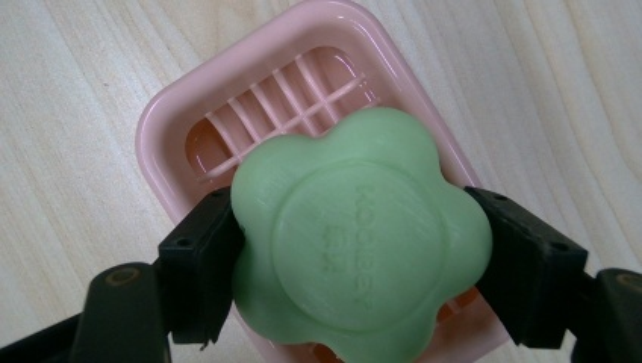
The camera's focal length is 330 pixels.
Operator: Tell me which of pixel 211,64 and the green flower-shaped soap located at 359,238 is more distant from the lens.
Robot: pixel 211,64
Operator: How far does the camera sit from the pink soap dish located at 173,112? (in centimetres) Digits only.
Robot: 9.8
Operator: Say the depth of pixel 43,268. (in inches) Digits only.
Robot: 5.2
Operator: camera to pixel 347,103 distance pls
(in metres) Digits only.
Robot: 0.114
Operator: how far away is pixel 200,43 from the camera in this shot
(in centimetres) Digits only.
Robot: 12.8
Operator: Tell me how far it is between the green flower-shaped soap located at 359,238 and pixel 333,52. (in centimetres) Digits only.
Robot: 7.1
